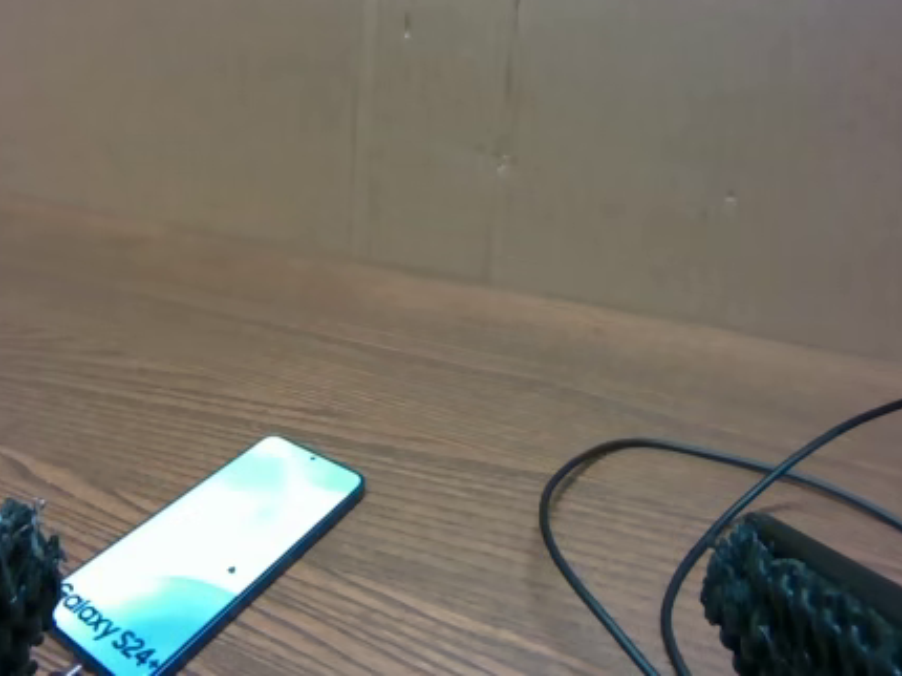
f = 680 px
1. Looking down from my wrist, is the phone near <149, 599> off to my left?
Yes.
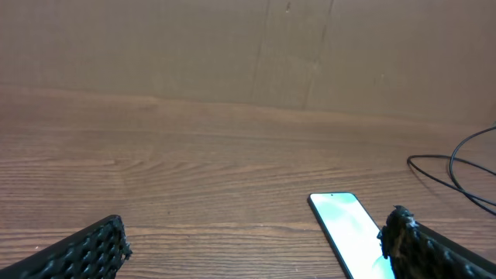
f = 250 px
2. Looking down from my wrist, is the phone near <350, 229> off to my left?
No.
